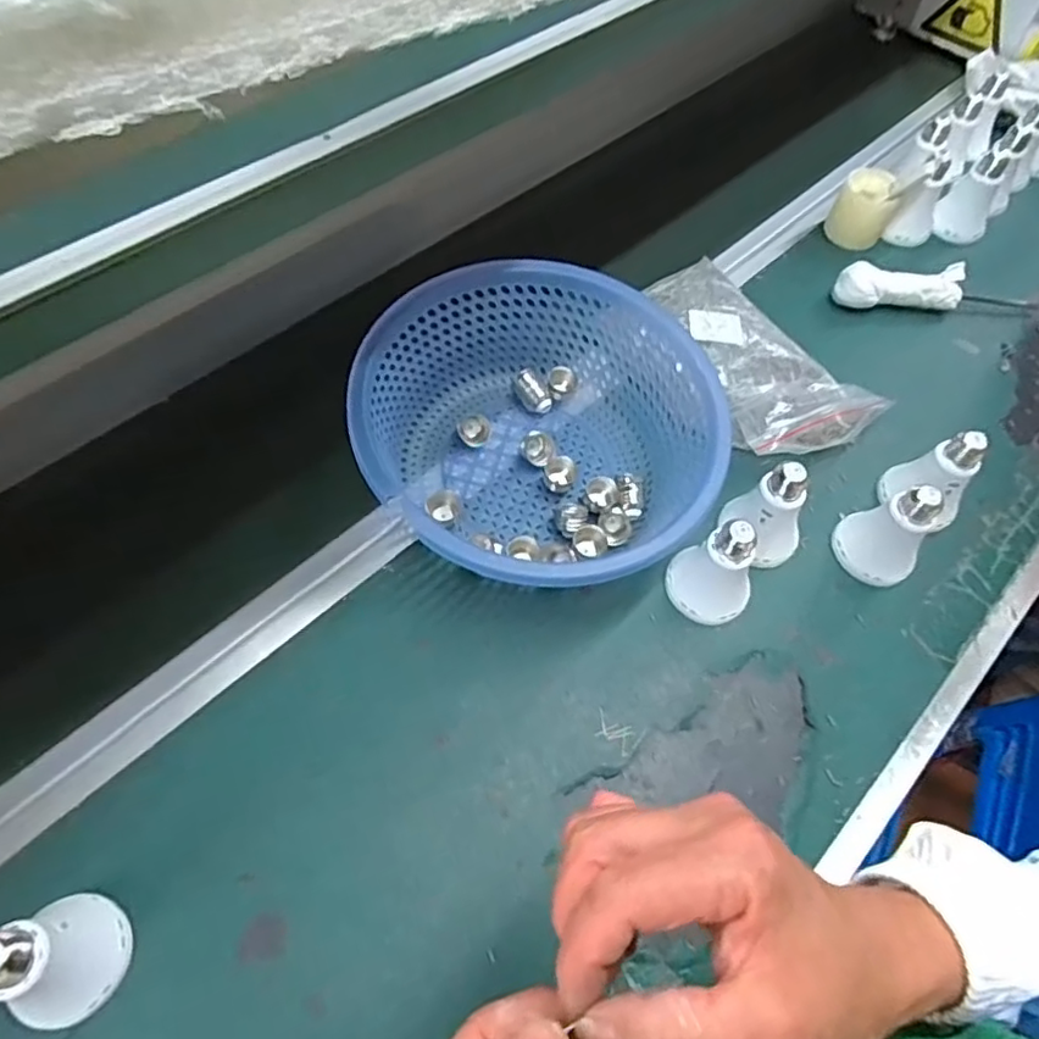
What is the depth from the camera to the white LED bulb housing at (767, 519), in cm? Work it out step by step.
Edges: (718, 526), (801, 463)
Physical span across the view ≈ 8.1 cm
Span in the image = sqrt((801 - 718)^2 + (526 - 463)^2) = 104 px
Focal length ≈ 710 px
Depth = focal length * physical span / span in the image = 710 * 8.1 / 104 = 55.3 cm
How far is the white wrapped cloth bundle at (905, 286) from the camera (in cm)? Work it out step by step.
Edges: (830, 292), (963, 292)
Physical span across the view ≈ 13.8 cm
Span in the image = 963 - 830 = 133 px
Depth = focal length * physical span / span in the image = 710 * 13.8 / 133 = 73.7 cm
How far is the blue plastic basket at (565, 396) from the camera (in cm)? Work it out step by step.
Edges: (346, 423), (731, 423)
Physical span across the view ≈ 30.3 cm
Span in the image = 731 - 346 = 385 px
Depth = focal length * physical span / span in the image = 710 * 30.3 / 385 = 55.9 cm
